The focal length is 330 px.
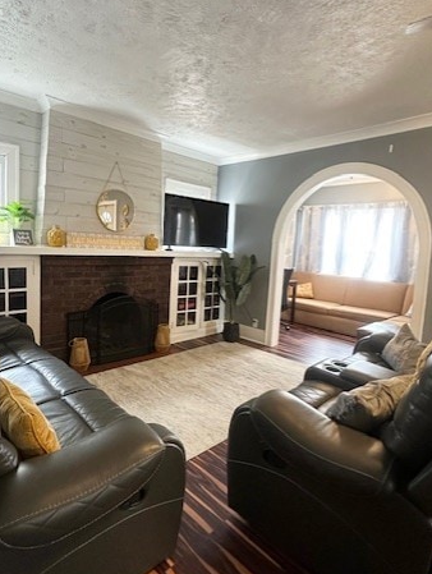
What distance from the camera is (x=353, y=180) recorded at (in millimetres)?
5879

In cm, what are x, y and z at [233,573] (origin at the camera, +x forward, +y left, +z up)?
(139, -7, -116)

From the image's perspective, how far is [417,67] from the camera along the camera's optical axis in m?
2.28

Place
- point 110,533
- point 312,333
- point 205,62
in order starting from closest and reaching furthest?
1. point 110,533
2. point 205,62
3. point 312,333

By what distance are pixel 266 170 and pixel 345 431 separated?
3738mm

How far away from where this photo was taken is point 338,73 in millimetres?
2372

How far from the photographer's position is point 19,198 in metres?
3.09

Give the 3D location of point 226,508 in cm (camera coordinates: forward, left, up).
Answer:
(172, -5, -112)

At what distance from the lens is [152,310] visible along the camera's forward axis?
3939 millimetres

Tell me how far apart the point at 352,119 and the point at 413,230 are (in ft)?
9.41

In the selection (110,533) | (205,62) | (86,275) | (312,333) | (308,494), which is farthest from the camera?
(312,333)

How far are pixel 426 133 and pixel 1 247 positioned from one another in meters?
3.96

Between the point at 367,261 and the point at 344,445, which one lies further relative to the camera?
the point at 367,261

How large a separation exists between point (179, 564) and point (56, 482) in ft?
2.61

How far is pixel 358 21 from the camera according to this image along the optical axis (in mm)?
1791

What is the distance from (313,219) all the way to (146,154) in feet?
12.5

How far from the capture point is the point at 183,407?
2665mm

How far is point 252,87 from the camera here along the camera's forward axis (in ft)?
8.56

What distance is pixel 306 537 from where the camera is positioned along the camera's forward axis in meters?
1.37

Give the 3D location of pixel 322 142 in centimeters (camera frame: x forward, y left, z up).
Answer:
(383, -122, 167)

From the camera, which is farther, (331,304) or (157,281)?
(331,304)

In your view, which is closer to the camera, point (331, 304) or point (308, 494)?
point (308, 494)

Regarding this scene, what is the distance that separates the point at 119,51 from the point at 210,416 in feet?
8.73
